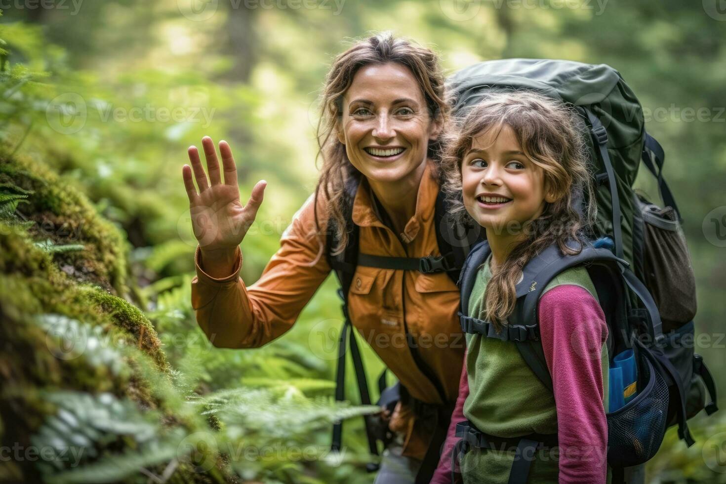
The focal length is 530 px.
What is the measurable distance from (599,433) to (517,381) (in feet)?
1.25

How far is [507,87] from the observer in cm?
291

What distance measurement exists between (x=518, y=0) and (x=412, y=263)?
7982mm

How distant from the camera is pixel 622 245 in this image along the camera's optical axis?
8.73 ft

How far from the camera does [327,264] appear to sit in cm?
345

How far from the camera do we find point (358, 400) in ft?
16.7

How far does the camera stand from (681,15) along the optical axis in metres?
8.27

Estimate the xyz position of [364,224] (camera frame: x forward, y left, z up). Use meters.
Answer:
(3.18, -0.01, 0.10)

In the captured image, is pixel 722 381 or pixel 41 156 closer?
pixel 41 156

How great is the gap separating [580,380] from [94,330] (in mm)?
1816

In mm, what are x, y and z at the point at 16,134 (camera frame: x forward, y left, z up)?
(3979, 2583, 800)

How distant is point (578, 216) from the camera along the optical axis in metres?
2.52

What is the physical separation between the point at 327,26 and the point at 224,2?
85.6 inches

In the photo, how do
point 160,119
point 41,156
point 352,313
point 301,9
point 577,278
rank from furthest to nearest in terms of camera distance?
point 301,9 > point 160,119 > point 41,156 > point 352,313 > point 577,278

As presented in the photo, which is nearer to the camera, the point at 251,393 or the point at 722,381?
the point at 251,393

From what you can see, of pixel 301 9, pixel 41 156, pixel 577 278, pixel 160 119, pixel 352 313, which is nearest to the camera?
pixel 577 278

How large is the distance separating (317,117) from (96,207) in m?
2.05

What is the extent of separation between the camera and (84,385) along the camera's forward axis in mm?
1518

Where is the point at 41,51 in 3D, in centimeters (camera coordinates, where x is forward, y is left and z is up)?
(517, 311, 185)

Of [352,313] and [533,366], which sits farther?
[352,313]

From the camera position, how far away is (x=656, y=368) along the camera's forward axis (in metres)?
2.65

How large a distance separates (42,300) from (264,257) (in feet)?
14.9

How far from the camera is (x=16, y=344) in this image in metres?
1.41
